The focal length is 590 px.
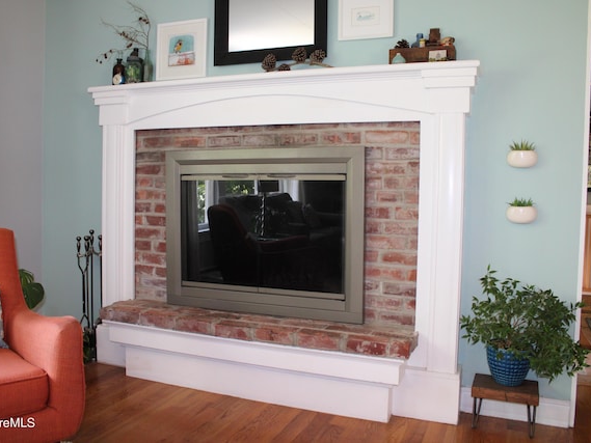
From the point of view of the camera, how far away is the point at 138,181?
3.38 metres

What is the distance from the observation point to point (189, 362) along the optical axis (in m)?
3.08

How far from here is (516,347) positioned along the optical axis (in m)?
2.55

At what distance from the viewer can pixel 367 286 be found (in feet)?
9.41

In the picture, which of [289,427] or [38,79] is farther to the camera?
[38,79]

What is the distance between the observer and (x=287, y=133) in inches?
118

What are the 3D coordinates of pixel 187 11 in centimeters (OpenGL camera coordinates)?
(-61, 118, -331)

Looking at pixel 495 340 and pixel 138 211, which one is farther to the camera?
pixel 138 211

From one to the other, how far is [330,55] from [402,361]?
154 cm

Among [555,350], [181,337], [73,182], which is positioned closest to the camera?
[555,350]

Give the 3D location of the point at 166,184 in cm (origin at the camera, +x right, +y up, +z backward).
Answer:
(-71, 21, -325)

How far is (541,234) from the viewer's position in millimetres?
2695

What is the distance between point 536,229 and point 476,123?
0.56 meters

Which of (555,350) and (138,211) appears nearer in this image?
(555,350)

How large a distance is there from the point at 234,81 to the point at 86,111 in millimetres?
1194

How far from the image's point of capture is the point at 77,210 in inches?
146

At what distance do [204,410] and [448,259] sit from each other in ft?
4.39

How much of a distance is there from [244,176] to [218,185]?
6.7 inches

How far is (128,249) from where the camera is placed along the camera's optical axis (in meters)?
3.40

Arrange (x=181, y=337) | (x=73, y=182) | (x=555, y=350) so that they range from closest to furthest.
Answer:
(x=555, y=350), (x=181, y=337), (x=73, y=182)

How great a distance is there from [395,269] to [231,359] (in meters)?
0.91

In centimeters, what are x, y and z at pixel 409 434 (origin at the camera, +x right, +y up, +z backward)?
(49, -92, -255)

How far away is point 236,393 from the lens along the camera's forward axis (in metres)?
2.97
